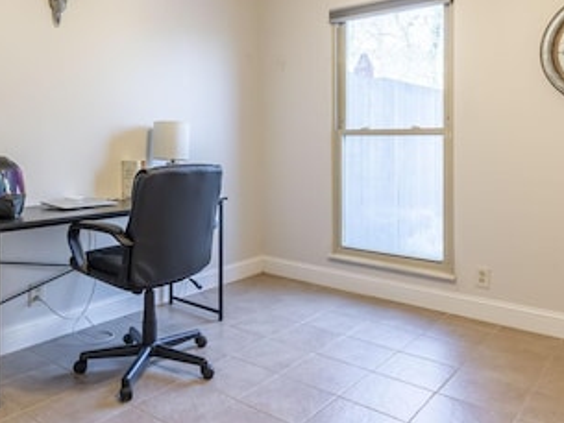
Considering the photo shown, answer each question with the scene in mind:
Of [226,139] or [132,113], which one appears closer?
[132,113]

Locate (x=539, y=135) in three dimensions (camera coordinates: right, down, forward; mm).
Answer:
(1442, -443, 3049)

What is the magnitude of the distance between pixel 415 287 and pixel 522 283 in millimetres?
653

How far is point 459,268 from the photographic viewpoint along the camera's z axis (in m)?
3.41

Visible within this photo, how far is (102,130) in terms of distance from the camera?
3.01 m

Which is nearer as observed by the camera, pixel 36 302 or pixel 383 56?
pixel 36 302

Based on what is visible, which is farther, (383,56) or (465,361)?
(383,56)

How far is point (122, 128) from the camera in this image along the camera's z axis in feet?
10.3

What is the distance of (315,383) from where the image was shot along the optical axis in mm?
2454

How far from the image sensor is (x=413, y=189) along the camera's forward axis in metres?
3.61

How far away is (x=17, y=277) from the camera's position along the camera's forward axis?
2688mm

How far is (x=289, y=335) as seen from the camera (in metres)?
3.02

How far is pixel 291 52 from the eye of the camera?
3.99 m

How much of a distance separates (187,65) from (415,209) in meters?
1.85

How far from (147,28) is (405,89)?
177 centimetres

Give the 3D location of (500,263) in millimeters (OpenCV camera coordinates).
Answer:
(1290, 294, 3264)

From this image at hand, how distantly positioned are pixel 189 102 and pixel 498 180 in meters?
2.05

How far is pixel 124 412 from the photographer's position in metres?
2.14

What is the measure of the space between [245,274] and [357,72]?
69.6 inches

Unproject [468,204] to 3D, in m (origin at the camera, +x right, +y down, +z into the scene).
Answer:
(1.14, -0.06, 3.34)

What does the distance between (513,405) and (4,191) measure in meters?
2.34
